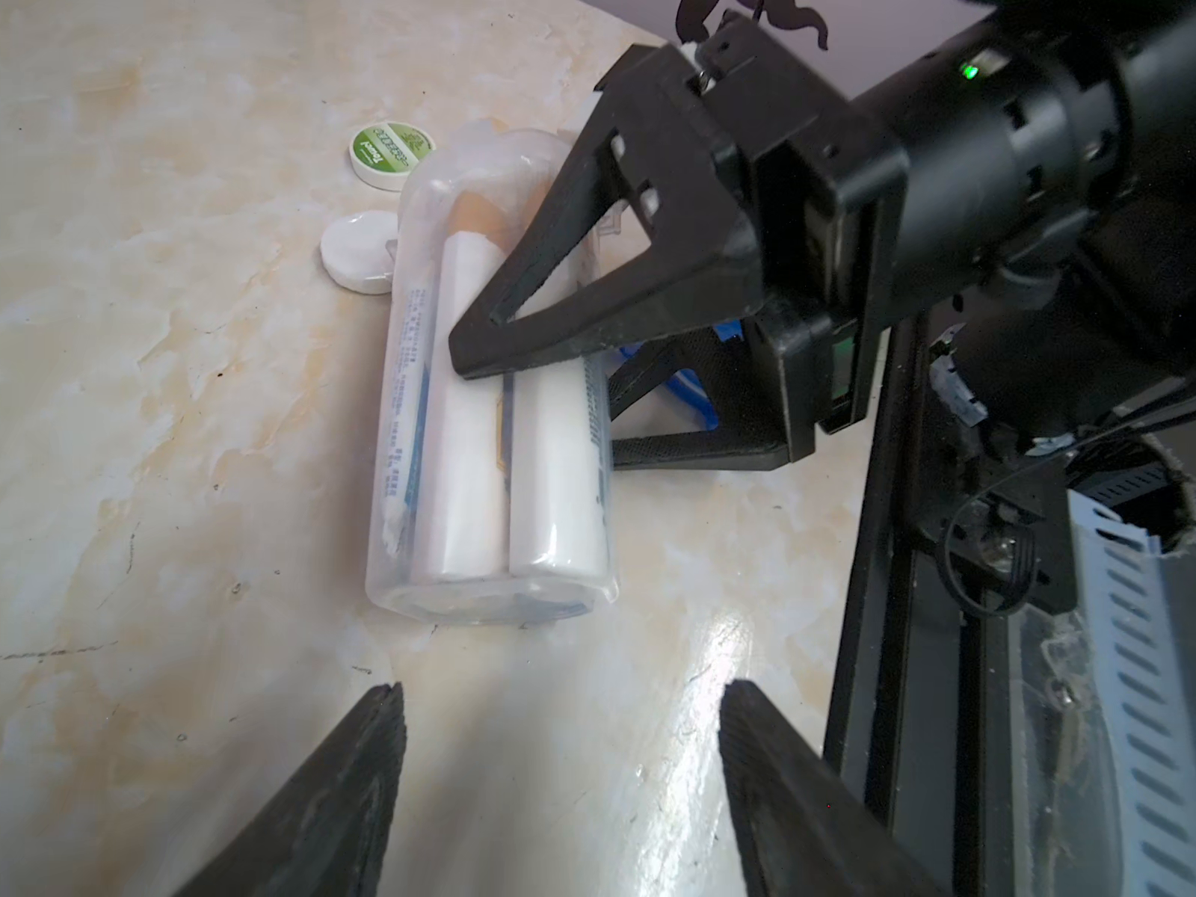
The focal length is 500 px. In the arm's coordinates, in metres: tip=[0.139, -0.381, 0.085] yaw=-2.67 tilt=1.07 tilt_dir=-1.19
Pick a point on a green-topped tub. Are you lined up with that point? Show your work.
Green-topped tub: pixel (392, 152)
Spot straight below the gripper: (516, 745)
Gap right in the picture ~ -0.082 m
Gap up in the picture ~ 0.265 m
Picture right, in the arm's axes = (cos(yaw), sin(yaw)) = (cos(-2.67), sin(-2.67)) = (-0.891, -0.454)
Picture up, in the arm's axes = (-sin(yaw), cos(yaw)) = (0.454, -0.891)
Move = gap right * picture right + gap up * picture up = -0.082 * (-0.891, -0.454) + 0.265 * (0.454, -0.891) = (0.193, -0.199) m
New position = tip + move = (0.139, -0.381) + (0.193, -0.199) = (0.332, -0.580) m
Distance to move = sqrt(0.193**2 + (-0.199)**2) = 0.277 m
Lined up (within 0.02 m)? 0.277 >= 0.02, so no
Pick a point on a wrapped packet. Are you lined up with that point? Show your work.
Wrapped packet: pixel (404, 404)
Spot straight below the gripper: (516, 745)
Gap right in the picture ~ -0.040 m
Gap up in the picture ~ 0.071 m
Picture right, in the arm's axes = (cos(yaw), sin(yaw)) = (cos(-2.67), sin(-2.67)) = (-0.891, -0.454)
Picture up, in the arm's axes = (-sin(yaw), cos(yaw)) = (0.454, -0.891)
Move = gap right * picture right + gap up * picture up = -0.040 * (-0.891, -0.454) + 0.071 * (0.454, -0.891) = (0.068, -0.045) m
New position = tip + move = (0.139, -0.381) + (0.068, -0.045) = (0.207, -0.426) m
Distance to move = sqrt(0.068**2 + (-0.045)**2) = 0.082 m
Lined up (within 0.02 m)? 0.082 >= 0.02, so no
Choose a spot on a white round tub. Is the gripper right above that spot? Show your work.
White round tub: pixel (358, 250)
Spot straight below the gripper: (516, 745)
Gap right in the picture ~ -0.083 m
Gap up in the picture ~ 0.185 m
Picture right, in the arm's axes = (cos(yaw), sin(yaw)) = (cos(-2.67), sin(-2.67)) = (-0.891, -0.454)
Picture up, in the arm's axes = (-sin(yaw), cos(yaw)) = (0.454, -0.891)
Move = gap right * picture right + gap up * picture up = -0.083 * (-0.891, -0.454) + 0.185 * (0.454, -0.891) = (0.158, -0.127) m
New position = tip + move = (0.139, -0.381) + (0.158, -0.127) = (0.297, -0.508) m
Distance to move = sqrt(0.158**2 + (-0.127)**2) = 0.203 m
Lined up (within 0.02 m)? 0.203 >= 0.02, so no
